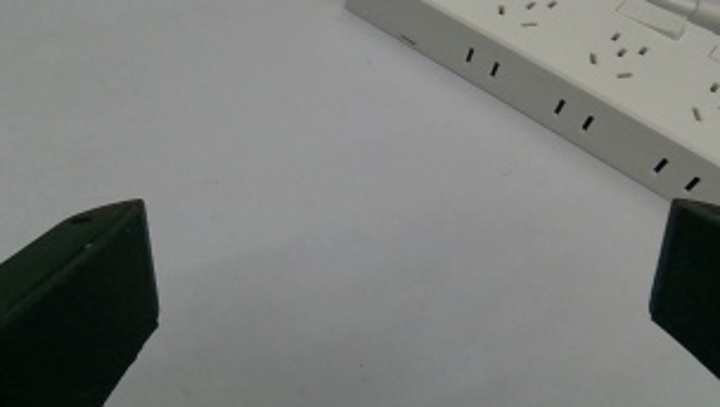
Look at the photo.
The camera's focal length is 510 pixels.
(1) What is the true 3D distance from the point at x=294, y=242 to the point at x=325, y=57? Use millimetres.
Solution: Around 97mm
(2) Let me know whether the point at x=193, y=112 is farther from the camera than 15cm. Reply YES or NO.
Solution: YES
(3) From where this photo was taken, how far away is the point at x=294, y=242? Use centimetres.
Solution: Around 16.7cm
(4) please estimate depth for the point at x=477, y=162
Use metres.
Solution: Around 0.198m
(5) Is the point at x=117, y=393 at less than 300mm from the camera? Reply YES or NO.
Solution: YES
